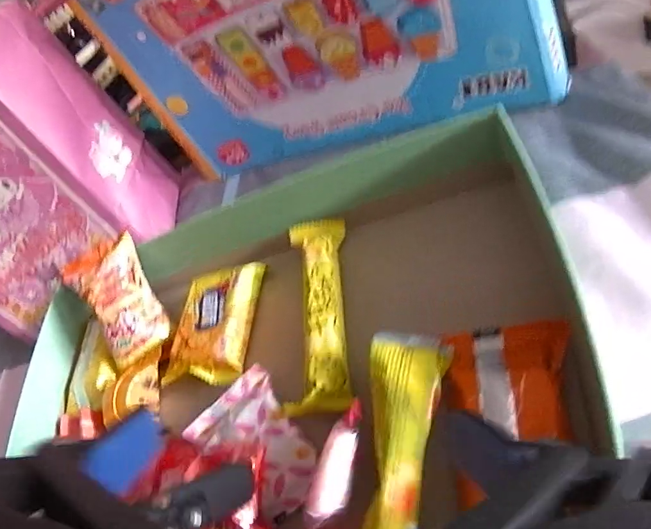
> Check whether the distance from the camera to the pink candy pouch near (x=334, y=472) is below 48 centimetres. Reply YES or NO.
YES
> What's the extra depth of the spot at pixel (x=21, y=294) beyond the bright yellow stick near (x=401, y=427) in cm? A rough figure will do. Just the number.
21
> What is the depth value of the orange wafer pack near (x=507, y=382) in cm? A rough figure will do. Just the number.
19
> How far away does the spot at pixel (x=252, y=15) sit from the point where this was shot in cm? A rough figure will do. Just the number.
31
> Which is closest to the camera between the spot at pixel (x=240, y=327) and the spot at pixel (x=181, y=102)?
spot at pixel (x=240, y=327)
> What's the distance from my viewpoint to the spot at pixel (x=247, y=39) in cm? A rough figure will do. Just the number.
33
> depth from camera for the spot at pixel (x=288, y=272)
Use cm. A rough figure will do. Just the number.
32
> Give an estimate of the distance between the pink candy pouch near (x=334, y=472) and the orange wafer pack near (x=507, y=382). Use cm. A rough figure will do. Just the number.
9
